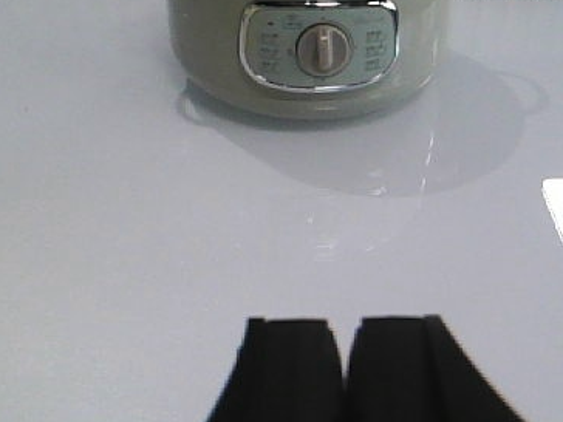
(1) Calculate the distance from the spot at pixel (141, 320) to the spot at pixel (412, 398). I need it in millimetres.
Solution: The spot at pixel (141, 320) and the spot at pixel (412, 398) are 389 millimetres apart.
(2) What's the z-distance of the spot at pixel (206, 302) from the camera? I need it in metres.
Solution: The range from the camera to the spot at pixel (206, 302) is 0.482 metres.
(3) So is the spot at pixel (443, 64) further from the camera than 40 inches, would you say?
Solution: no
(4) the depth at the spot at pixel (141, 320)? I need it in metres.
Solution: From the lens, the spot at pixel (141, 320) is about 0.473 metres away.
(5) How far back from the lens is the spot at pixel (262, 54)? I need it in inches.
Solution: The estimated depth of the spot at pixel (262, 54) from the camera is 22.2 inches.
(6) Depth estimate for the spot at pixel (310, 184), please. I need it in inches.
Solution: The estimated depth of the spot at pixel (310, 184) from the camera is 22.6 inches.
